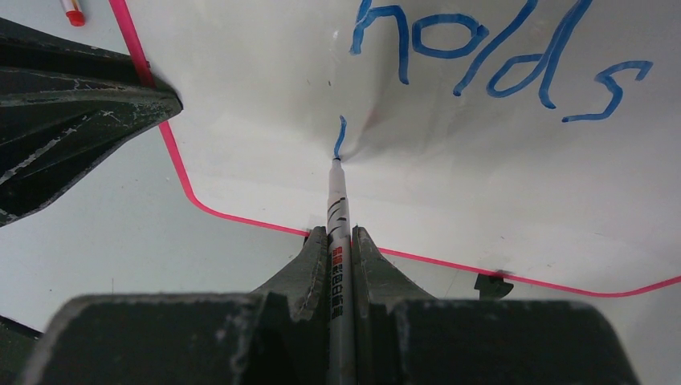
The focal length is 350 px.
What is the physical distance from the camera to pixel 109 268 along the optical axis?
289 millimetres

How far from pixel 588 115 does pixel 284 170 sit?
147 millimetres

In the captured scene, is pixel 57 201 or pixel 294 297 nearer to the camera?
pixel 294 297

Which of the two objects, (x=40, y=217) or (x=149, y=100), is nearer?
(x=149, y=100)

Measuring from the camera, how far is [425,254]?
263 millimetres

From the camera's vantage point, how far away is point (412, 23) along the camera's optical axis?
0.118m

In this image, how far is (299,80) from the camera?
14.4 cm

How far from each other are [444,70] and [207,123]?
0.383ft

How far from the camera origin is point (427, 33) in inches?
4.71

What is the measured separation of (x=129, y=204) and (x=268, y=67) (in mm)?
210

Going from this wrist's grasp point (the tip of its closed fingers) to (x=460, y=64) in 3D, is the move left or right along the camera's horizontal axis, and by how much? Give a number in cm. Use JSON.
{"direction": "right", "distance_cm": 4.4}

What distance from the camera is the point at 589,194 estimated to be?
17.8 cm

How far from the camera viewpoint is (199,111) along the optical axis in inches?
6.66

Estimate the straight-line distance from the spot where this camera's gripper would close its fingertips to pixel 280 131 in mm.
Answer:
62

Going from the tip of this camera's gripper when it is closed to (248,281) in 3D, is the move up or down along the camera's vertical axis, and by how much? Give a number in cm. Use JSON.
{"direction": "down", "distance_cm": 5.7}

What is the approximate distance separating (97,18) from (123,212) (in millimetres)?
150

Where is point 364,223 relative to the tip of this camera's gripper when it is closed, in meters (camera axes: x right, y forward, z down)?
(0.015, 0.087, 0.003)

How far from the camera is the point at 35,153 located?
0.128 metres

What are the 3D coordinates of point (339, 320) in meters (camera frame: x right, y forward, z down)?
(-0.001, 0.092, 0.034)

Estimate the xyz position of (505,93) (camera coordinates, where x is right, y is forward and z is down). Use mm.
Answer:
(64, 135, -39)

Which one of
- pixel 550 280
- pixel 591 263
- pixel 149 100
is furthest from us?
pixel 550 280

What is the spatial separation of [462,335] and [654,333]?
40.7 centimetres

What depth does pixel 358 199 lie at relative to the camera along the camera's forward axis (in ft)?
0.702

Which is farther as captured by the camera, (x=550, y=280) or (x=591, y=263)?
(x=550, y=280)

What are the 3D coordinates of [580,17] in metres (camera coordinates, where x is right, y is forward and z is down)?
(0.075, 0.108, -0.056)

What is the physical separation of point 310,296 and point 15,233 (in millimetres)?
335

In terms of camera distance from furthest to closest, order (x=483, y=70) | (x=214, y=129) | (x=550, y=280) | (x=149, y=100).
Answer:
1. (x=550, y=280)
2. (x=214, y=129)
3. (x=149, y=100)
4. (x=483, y=70)
